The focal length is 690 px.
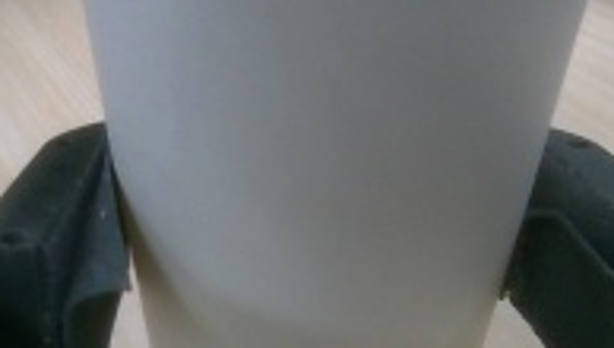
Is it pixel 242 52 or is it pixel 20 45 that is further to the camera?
pixel 20 45

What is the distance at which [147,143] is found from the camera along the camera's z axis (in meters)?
0.07

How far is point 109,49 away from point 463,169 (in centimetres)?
3.6

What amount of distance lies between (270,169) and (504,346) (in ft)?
0.38

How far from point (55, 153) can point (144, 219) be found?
1.6 cm

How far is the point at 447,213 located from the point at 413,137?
0.038ft

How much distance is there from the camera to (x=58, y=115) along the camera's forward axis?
221 mm

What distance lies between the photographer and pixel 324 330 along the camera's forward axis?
7.4cm

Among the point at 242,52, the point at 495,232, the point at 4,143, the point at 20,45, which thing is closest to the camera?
the point at 242,52

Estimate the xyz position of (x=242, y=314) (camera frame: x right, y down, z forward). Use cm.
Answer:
(-0.7, 1.5, 7.5)

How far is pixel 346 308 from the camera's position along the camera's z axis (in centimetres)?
7.3

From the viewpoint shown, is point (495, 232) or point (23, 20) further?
point (23, 20)

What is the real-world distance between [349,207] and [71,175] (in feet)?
0.11

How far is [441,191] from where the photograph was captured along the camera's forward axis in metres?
0.07

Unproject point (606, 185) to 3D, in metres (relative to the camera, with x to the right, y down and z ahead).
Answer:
(0.032, 0.001, 0.078)

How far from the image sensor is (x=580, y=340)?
0.256 ft

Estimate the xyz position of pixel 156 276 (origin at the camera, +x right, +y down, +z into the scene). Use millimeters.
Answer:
(-17, 12, 79)

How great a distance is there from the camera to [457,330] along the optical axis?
0.272ft

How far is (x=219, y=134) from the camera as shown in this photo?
61mm

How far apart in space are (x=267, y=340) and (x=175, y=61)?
0.03 metres

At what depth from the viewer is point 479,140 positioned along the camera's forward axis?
0.07m

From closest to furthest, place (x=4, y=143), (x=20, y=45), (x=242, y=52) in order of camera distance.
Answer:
(x=242, y=52) → (x=4, y=143) → (x=20, y=45)

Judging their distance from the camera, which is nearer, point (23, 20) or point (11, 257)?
point (11, 257)
